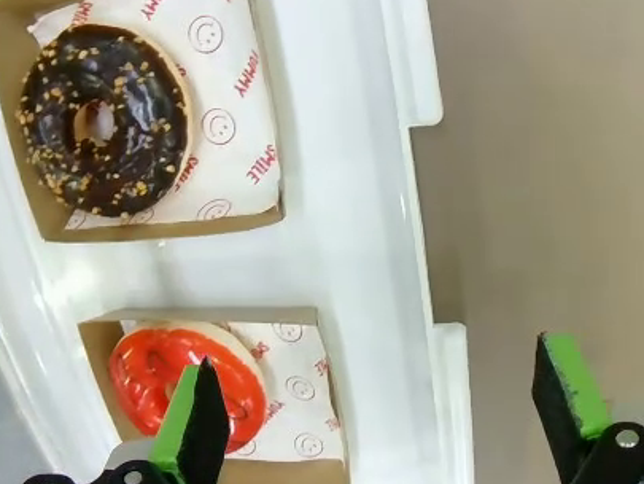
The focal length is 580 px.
**Question:** checking depth order, the red-iced donut at (148, 365) or the spot at pixel (441, 46) nearer the camera?
**Answer:** spot at pixel (441, 46)

**Question:** Depth of the spot at pixel (83, 352) from the viewer (inches)? Number only.
**Answer:** 13.9

**Question:** Please give distance of the chocolate donut at (102, 118) from the red-iced donut at (148, 365). (in inches) Number only.
**Answer:** 5.2

**Question:** What's the distance to the chocolate donut at (102, 118) from the camera position (inches)? Number only.
**Answer:** 10.2

**Question:** Estimate the distance from the camera to the spot at pixel (369, 265). (in inches) Number only.
**Answer:** 11.1

**Question:** Estimate the camera's range to the spot at pixel (124, 387). (in inches) Number only.
**Answer:** 12.2

**Question:** Tell me which of the spot at pixel (619, 465) and the spot at pixel (27, 155) sits nearer to the lens.
**Answer:** spot at pixel (619, 465)

**Question:** The spot at pixel (221, 322): more than 7 in from the lens or not? Answer yes or no.
**Answer:** Yes

